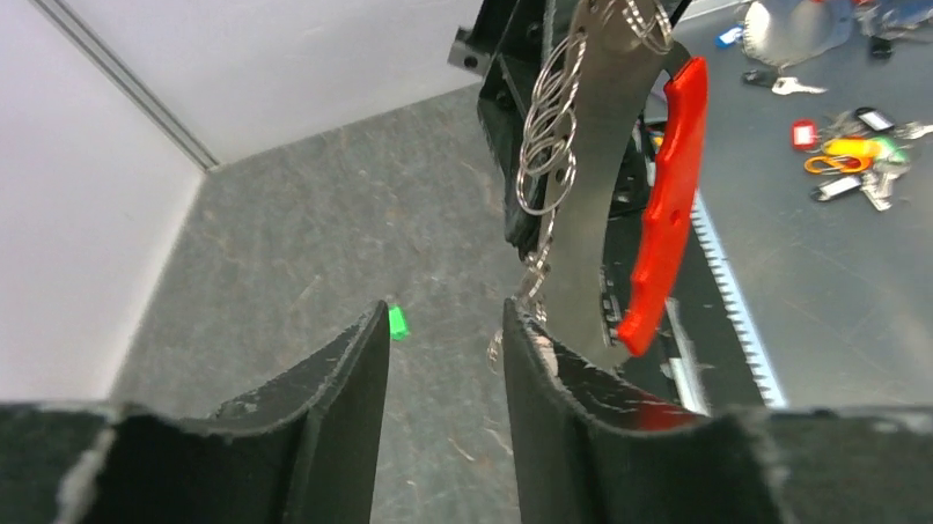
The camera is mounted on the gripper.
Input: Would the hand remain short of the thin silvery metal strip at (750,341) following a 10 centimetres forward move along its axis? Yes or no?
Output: yes
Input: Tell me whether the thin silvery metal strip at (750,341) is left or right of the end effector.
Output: right
